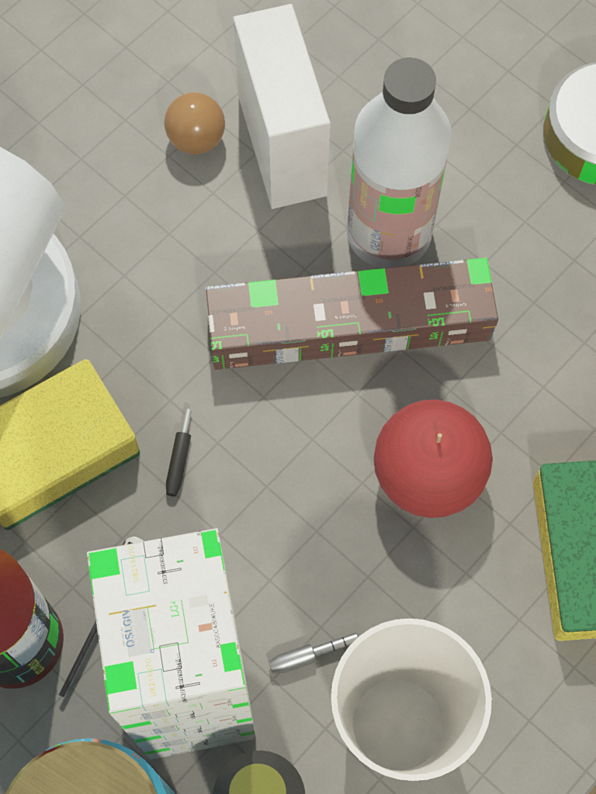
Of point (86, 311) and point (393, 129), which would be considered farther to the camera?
point (86, 311)

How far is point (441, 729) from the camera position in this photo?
2.730ft

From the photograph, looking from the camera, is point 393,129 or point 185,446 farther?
point 185,446

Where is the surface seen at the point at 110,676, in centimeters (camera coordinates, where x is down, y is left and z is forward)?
(13.2, 8.9, 65.1)

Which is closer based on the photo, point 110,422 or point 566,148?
point 110,422

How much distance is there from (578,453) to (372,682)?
0.206 metres

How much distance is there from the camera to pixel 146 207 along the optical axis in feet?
3.165

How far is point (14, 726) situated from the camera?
0.836m

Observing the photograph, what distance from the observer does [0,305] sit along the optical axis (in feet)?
2.697

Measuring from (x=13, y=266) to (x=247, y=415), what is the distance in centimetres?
18.5

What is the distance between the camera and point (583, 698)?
0.843 metres

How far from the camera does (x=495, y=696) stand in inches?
33.21

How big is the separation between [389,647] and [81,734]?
0.201 metres

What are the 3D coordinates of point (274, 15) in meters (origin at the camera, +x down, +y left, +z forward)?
(-0.252, 0.016, 0.908)

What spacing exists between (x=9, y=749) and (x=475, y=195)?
0.485 metres

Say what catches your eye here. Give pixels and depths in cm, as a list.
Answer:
- bottle [397, 167]: 82.5 cm
- box [282, 105]: 88.3 cm

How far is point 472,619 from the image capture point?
861mm

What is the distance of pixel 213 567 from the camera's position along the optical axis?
670 mm
